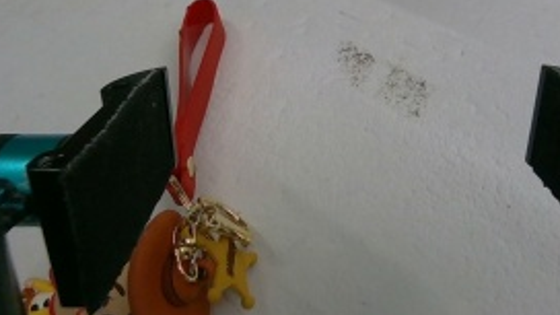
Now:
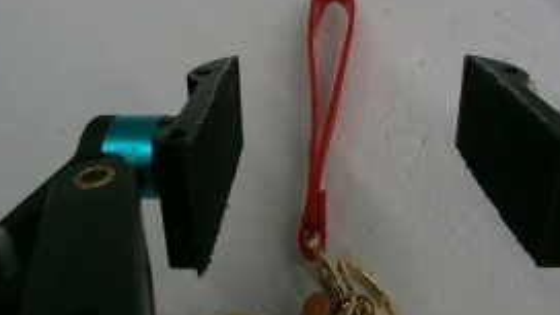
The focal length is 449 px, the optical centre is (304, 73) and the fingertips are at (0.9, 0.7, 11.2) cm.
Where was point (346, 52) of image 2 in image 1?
[216, 55]
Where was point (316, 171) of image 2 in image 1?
[186, 141]
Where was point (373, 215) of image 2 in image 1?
[240, 170]
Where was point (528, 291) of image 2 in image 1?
[368, 204]
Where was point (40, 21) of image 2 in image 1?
out of view
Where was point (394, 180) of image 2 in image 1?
[258, 142]
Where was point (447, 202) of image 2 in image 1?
[302, 151]
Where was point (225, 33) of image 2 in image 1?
[122, 60]
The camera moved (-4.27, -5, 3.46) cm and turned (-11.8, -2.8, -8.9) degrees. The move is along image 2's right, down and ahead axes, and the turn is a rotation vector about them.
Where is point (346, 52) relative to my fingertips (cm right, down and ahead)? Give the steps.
Match in image 1: (216, 55)
Lens distortion: small
With the camera's turn undone = (216, 55) rotated by (11.8, 2.8, 8.9) degrees = (247, -51)
Shift in y = -51 - 52 = -103 px
Pixels from centre = -51 - 73 = -124 px
Depth = (focal length * move down - pixels from centre * move ahead) / shift = (449 * (-5) - (-124) * 3.46) / (-103) = (-2245 - (-429.04)) / (-103) = -1815.96 / (-103) = 17.6 cm
Right of the camera = (x - centre x) * depth / focal length = (346 - 304) * 17.6 / 449 = 1.6 cm
Down from the camera = (y - centre y) * depth / focal length = (52 - 73) * 17.6 / 449 = -0.8 cm
From the fingertips = (right, down, depth) - fingertips = (1.6, -0.8, 17.6) - (0.9, 0.7, 11.2) = (0.7, -1.5, 6.4) cm
Between the fingers? no
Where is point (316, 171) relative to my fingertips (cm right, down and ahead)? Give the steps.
Match in image 1: (186, 141)
Lens distortion: small
With the camera's turn undone = (186, 141) rotated by (11.8, 2.8, 8.9) degrees = (208, 31)
Shift in y = 31 - 171 = -140 px
Pixels from centre = 31 - 73 = -42 px
Depth = (focal length * move down - pixels from centre * move ahead) / shift = (449 * (-5) - (-42) * 3.46) / (-140) = (-2245 - (-145.32)) / (-140) = -2099.68 / (-140) = 15.0 cm
Right of the camera = (x - centre x) * depth / focal length = (316 - 304) * 15.0 / 449 = 0.4 cm
Down from the camera = (y - centre y) * depth / focal length = (171 - 73) * 15.0 / 449 = 3.3 cm
From the fingertips = (right, down, depth) - fingertips = (0.4, 3.3, 15.0) - (0.9, 0.7, 11.2) = (-0.5, 2.6, 3.8) cm
Between the fingers? no
